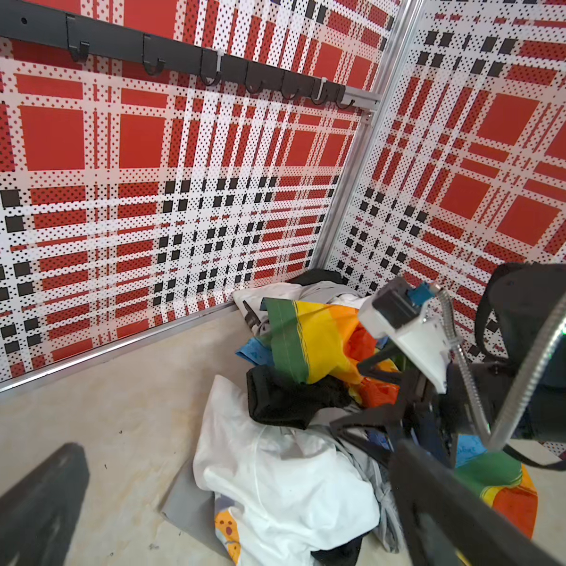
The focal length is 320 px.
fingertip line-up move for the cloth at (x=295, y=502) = right: 0.08 m, then down: 0.32 m
